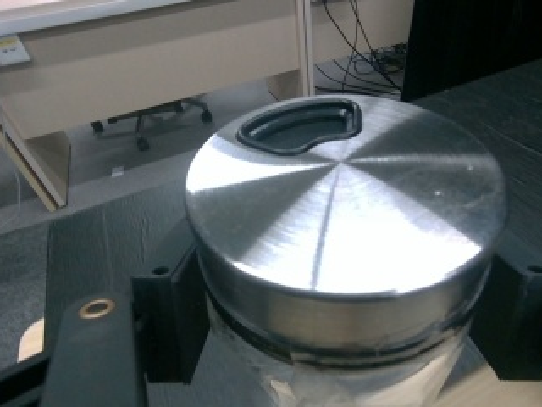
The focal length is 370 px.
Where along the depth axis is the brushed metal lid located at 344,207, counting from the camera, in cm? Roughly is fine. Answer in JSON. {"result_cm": 6}
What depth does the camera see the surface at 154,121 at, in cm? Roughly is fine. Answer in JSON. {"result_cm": 229}
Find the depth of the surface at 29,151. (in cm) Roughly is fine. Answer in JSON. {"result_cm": 169}
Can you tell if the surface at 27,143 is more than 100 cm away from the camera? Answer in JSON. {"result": true}
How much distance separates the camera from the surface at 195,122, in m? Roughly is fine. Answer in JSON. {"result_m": 2.21}
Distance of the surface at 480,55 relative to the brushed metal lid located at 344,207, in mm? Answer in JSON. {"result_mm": 1563}
